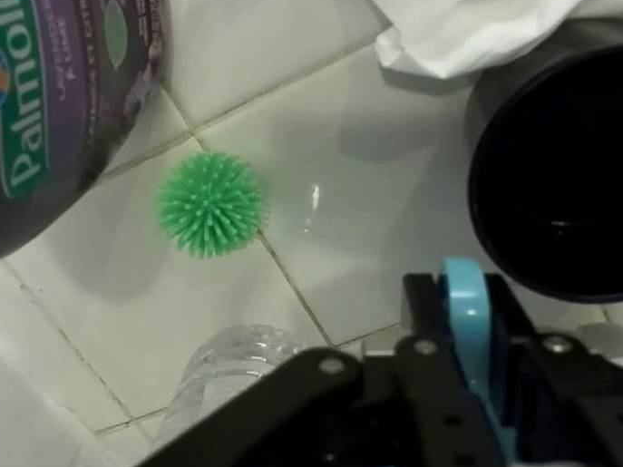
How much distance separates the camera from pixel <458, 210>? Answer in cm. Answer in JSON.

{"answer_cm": 25.5}

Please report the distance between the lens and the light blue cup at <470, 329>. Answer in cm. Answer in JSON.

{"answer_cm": 14.9}

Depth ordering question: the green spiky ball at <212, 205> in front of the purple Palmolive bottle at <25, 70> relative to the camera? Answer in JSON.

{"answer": false}

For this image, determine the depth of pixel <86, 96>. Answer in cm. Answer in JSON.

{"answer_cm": 18.6}

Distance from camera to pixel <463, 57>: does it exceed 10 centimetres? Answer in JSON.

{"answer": true}

